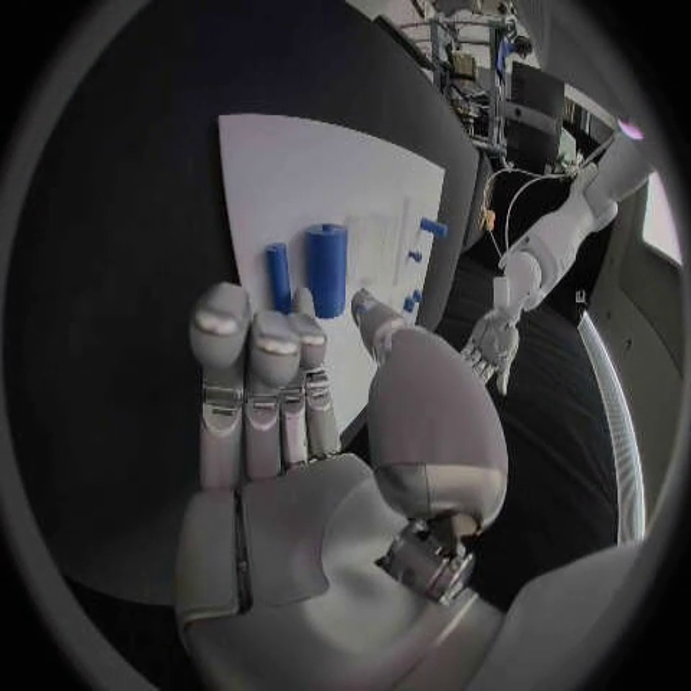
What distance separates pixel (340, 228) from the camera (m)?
0.14
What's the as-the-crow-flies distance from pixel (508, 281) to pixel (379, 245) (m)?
0.34
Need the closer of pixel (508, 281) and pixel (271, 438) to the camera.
pixel (271, 438)
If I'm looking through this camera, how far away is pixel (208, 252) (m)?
0.10
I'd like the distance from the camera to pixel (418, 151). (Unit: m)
0.20
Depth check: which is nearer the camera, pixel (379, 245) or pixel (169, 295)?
pixel (169, 295)
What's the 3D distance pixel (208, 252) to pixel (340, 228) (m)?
0.09
